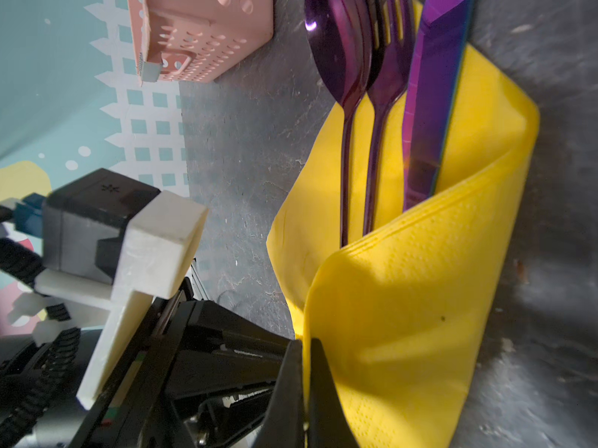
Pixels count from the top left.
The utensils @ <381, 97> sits 11cm from the camera.
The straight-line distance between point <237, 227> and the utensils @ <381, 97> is 25cm.
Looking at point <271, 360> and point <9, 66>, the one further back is point <9, 66>.
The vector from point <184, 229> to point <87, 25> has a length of 69cm.
